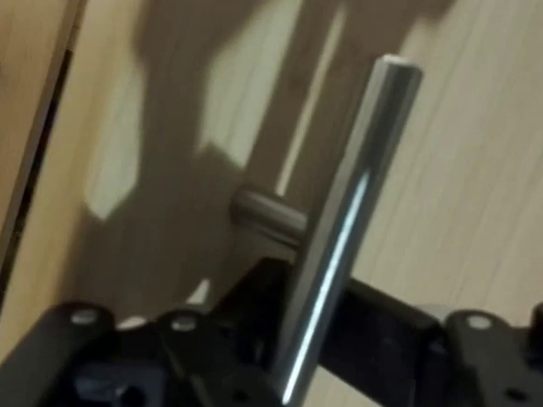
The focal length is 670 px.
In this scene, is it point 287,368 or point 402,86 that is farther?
point 402,86

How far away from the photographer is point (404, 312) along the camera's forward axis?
135 mm

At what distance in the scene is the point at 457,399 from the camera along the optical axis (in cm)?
10.0

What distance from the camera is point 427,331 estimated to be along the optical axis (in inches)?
5.11

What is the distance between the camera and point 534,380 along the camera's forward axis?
0.104m

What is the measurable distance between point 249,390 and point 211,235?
2.52 inches

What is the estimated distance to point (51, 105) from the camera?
0.428 m

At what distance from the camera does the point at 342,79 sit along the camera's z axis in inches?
6.95

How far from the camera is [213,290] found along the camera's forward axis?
16.4cm

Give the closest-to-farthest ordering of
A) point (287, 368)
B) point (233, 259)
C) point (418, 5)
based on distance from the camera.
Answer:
point (287, 368) → point (233, 259) → point (418, 5)

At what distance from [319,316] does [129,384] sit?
0.046 meters

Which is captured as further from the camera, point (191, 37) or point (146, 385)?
point (191, 37)

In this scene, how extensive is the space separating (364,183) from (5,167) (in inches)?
13.92

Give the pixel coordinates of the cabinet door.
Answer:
(495,162)

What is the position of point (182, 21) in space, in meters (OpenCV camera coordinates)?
(-0.018, -0.037, 0.135)

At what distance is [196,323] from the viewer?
123mm

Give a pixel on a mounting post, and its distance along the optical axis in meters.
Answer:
[267,213], 0.158 meters

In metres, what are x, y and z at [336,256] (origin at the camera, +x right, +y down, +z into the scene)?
(0.013, 0.011, 0.139)

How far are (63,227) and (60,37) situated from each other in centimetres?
32.2
